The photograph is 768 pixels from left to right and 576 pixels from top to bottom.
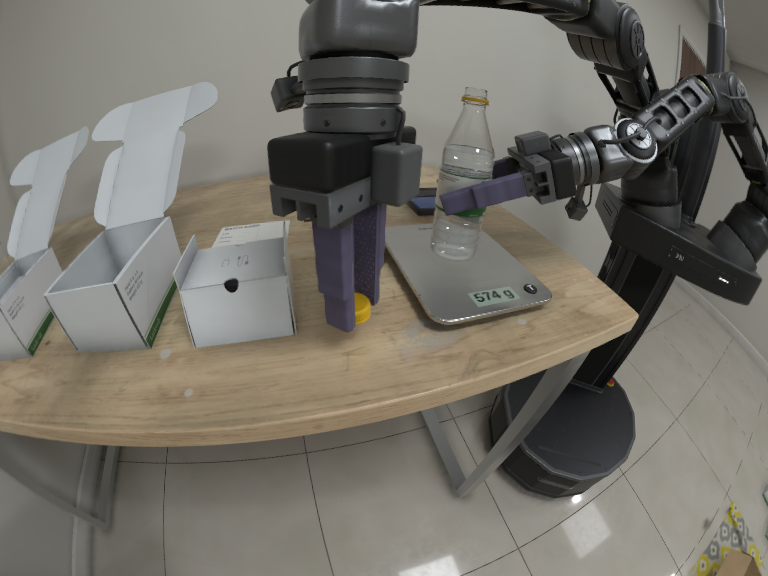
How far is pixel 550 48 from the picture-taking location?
72.6 centimetres

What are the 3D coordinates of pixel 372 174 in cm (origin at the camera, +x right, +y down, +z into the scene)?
(-0.7, -6.8, 17.3)

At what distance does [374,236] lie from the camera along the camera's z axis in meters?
0.236

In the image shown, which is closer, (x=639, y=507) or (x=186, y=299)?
(x=186, y=299)

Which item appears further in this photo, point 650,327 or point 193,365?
point 650,327

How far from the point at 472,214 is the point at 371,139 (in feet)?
0.683

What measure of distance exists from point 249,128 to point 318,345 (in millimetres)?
710

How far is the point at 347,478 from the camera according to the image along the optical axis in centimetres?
91.7

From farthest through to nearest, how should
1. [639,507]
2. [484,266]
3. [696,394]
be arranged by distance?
[696,394]
[639,507]
[484,266]

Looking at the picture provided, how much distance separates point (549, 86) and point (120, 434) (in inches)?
54.10

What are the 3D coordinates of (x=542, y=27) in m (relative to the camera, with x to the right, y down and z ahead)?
(0.556, -0.914, 0.671)

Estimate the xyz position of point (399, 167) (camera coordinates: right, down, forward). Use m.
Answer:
(0.009, -0.069, 0.162)

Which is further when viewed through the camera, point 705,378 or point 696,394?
point 705,378

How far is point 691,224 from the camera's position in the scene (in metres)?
0.440

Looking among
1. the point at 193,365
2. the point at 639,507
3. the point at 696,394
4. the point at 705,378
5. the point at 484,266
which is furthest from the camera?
the point at 705,378

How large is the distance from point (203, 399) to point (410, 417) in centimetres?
105.3

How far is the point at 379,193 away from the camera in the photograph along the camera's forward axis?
0.177 m

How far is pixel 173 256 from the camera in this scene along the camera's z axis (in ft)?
1.073

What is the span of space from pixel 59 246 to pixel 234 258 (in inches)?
27.21

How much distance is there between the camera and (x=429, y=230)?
45.0 centimetres

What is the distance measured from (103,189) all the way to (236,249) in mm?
269

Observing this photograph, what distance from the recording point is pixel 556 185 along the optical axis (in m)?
0.275

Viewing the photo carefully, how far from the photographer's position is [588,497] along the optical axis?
0.785 m
